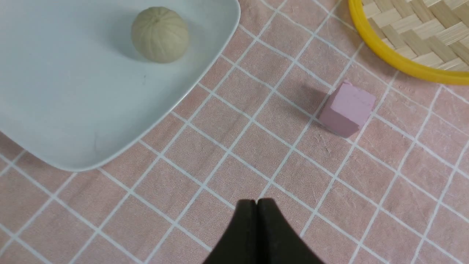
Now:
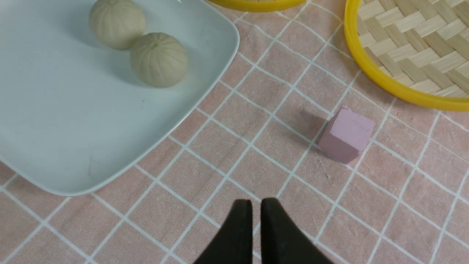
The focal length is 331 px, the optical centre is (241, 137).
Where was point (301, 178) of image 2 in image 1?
[302, 152]
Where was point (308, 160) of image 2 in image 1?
[308, 134]
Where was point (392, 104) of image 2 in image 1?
[394, 77]
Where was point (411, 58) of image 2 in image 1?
[415, 29]
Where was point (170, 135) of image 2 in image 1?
[173, 111]
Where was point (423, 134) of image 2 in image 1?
[424, 107]
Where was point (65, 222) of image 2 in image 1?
[74, 195]
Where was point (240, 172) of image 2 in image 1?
[242, 147]
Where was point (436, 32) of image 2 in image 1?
[442, 1]
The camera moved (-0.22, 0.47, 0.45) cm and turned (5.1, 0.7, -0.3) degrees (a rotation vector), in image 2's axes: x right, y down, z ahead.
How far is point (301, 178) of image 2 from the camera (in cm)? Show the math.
Same point in image 1: (302, 152)
Lens distortion: small
With the camera's turn undone = (302, 152) rotated by (-5.1, -0.7, 0.3) degrees = (298, 182)
Shift in y = 182 − 178 = 4 px, too small to triangulate
Depth by eye ≈ 31.6 cm
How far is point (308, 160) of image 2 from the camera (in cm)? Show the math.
Same point in image 1: (308, 134)
Lens distortion: small
With the camera's turn undone = (308, 134) rotated by (-5.1, -0.7, 0.3) degrees = (304, 164)
Shift in x = 304 − 308 = -4 px, too small to triangulate
Depth by eye ≈ 32.4 cm
